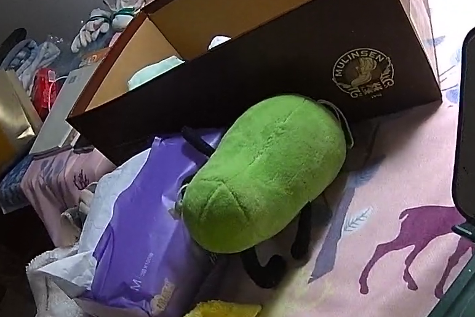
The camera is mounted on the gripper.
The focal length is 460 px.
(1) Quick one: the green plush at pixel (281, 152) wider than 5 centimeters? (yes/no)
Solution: Yes.
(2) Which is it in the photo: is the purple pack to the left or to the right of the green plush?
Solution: Left.
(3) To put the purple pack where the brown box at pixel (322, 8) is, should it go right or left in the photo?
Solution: Right.
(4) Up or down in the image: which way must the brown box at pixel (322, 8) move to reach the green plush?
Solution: Down.
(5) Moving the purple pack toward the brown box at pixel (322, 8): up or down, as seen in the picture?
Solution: Up.
